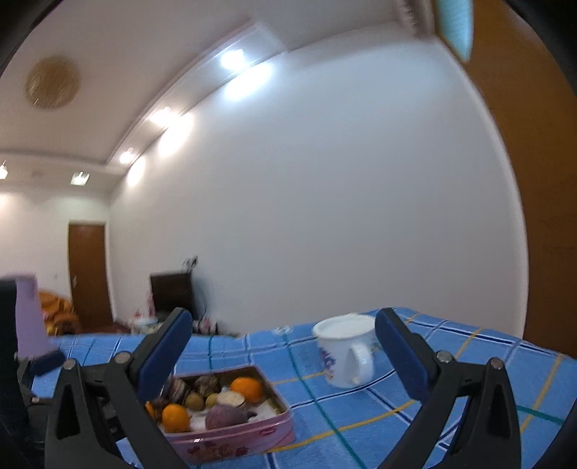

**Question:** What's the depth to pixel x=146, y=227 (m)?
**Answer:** 2.5 metres.

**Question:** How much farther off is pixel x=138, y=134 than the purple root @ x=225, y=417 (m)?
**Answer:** 2.1 metres.

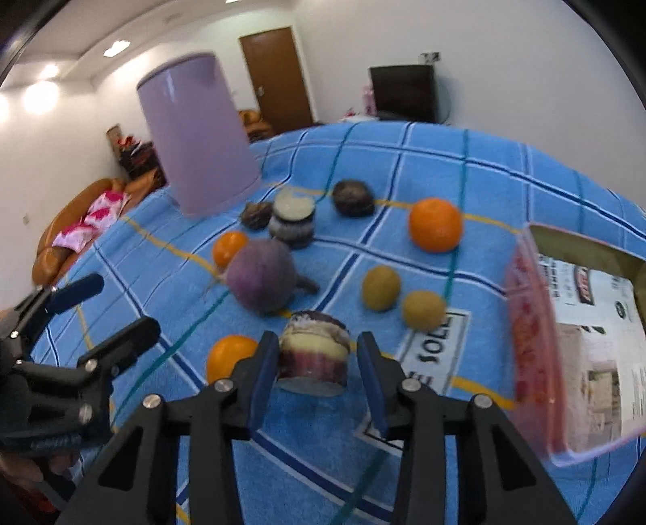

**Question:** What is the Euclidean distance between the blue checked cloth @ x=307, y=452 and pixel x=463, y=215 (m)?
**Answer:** 0.2 metres.

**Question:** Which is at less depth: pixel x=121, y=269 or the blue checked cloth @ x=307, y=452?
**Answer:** The blue checked cloth @ x=307, y=452.

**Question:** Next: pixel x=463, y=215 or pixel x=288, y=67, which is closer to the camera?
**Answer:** Pixel x=463, y=215.

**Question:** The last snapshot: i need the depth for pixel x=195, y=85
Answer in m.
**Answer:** 0.2 metres.

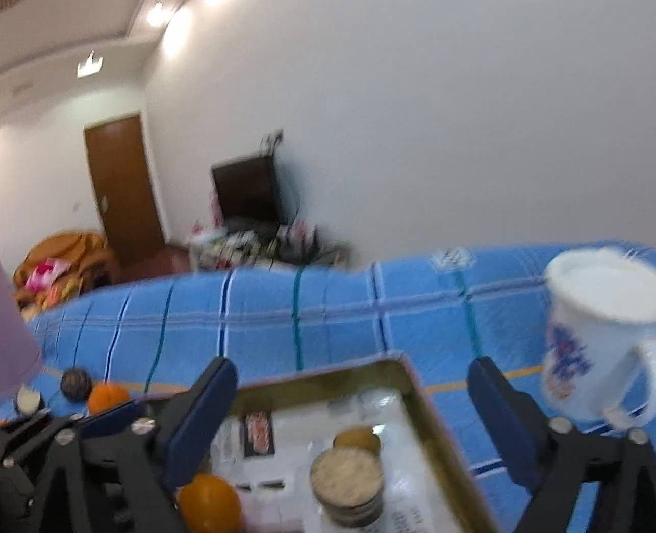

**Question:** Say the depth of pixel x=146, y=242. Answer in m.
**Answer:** 4.0 metres.

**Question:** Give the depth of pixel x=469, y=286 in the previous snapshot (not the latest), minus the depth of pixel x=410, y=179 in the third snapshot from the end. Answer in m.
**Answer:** -0.8 metres.

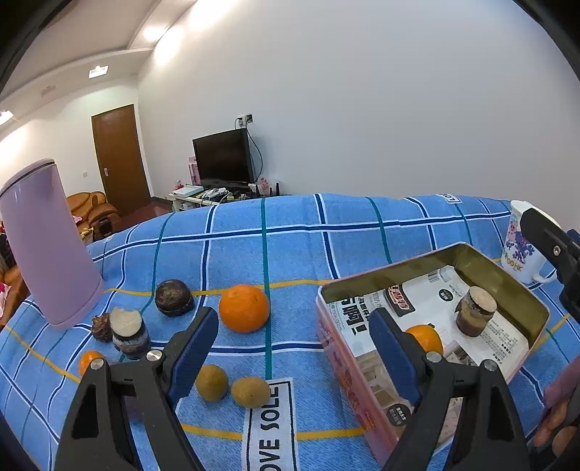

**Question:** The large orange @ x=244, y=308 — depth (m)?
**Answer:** 0.2 metres.

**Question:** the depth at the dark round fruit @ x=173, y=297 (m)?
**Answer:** 0.2 metres.

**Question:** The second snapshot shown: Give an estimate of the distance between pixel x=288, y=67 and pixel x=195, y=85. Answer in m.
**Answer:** 4.3 metres.

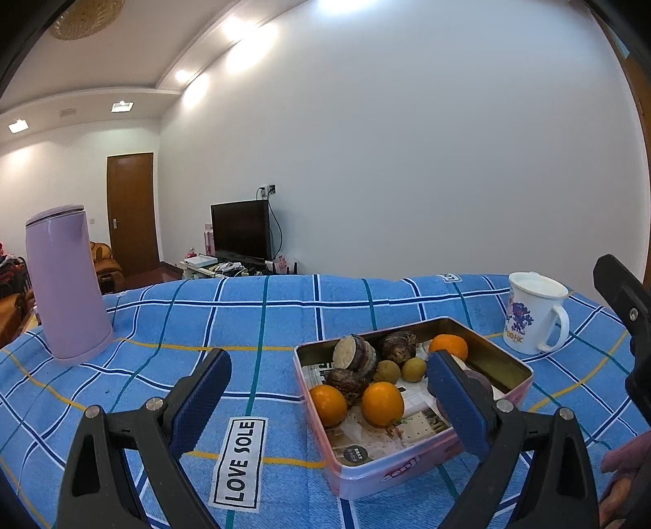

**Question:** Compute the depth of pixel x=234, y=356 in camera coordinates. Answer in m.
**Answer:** 0.3 metres.

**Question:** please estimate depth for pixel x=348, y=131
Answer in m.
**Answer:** 1.3 metres.

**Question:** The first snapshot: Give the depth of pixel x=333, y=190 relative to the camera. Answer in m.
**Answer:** 1.2 metres.

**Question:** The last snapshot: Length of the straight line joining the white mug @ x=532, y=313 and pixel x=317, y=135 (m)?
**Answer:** 1.6 metres.

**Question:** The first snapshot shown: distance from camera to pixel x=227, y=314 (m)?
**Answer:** 1.7 metres.

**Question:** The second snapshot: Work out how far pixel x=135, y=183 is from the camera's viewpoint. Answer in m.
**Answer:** 2.6 metres.

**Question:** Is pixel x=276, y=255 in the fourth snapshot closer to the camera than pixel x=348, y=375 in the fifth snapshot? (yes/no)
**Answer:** No.

